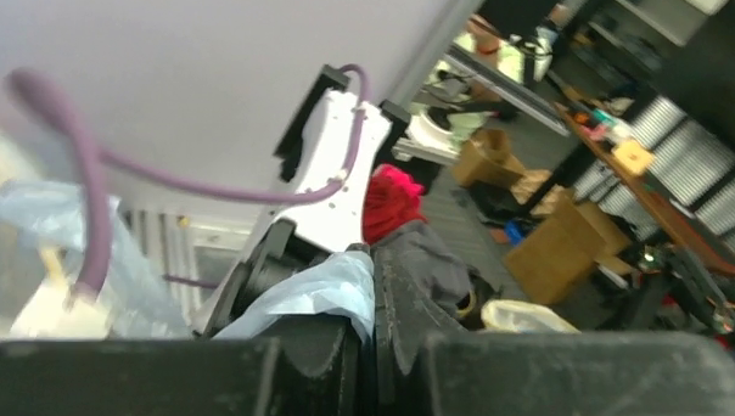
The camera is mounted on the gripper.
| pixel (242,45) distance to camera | 27 in |
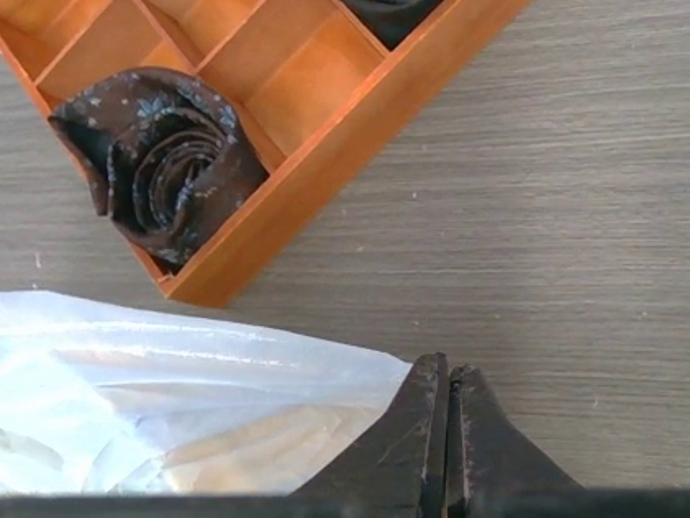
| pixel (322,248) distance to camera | 16 in |
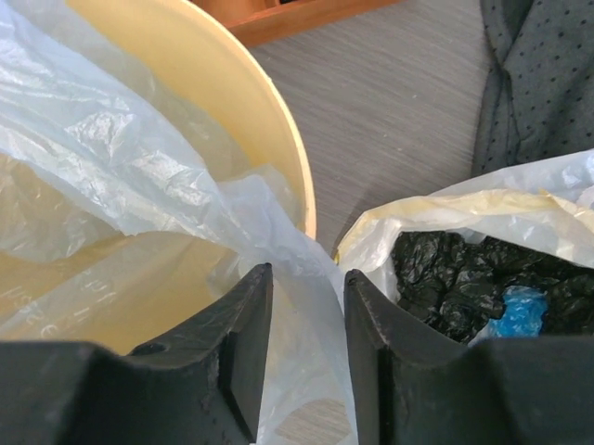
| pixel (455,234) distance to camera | 16 in |
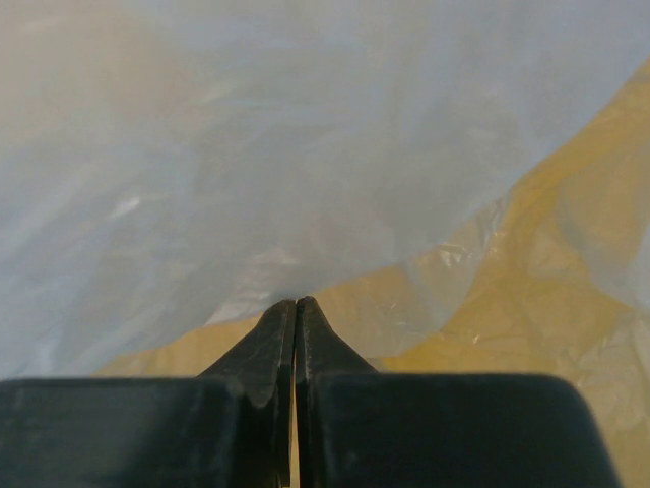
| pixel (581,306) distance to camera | 7 in |
